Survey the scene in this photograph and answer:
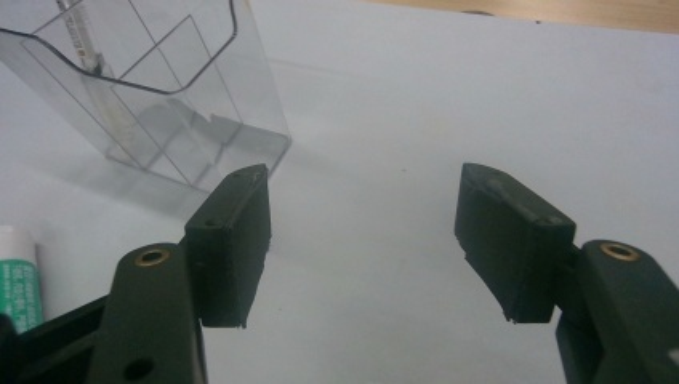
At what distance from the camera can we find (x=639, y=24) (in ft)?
0.962

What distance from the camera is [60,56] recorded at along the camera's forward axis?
0.486 feet

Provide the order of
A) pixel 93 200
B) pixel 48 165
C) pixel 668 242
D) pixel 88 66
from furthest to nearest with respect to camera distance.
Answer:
pixel 48 165, pixel 93 200, pixel 88 66, pixel 668 242

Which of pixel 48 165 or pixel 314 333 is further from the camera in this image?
pixel 48 165

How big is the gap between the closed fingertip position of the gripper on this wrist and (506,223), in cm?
4.4

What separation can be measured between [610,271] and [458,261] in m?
0.116

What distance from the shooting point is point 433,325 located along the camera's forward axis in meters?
0.162

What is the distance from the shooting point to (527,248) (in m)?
0.075

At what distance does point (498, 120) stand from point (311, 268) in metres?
0.155

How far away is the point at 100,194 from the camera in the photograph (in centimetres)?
22.6

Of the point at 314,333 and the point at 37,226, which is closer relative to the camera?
the point at 314,333

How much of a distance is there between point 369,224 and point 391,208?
17mm

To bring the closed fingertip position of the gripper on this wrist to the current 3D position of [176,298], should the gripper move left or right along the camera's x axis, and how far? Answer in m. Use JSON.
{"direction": "left", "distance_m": 0.037}

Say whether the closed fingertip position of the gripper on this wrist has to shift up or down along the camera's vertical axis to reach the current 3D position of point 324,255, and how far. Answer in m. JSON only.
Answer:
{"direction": "down", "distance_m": 0.025}

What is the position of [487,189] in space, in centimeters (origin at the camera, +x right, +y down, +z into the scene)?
(3.8, -0.1, 8.8)

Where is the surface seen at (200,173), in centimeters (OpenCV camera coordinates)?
(-7.7, -1.1, 19.6)

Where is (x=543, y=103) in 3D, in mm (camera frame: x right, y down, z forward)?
(139, -61, 233)

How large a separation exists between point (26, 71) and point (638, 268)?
0.251 meters

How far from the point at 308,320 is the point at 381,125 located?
13.4 centimetres

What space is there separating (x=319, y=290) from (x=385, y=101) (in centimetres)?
14.1

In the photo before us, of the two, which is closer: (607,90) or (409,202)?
(409,202)

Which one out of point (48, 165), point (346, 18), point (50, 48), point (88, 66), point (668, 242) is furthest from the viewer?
point (346, 18)

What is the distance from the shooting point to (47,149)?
255mm

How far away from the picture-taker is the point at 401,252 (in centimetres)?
18.4

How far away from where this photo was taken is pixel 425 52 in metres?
0.273

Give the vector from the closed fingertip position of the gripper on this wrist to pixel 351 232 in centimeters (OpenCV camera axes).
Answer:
(-0.2, 1.4, 8.0)

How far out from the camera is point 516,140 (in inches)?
8.57
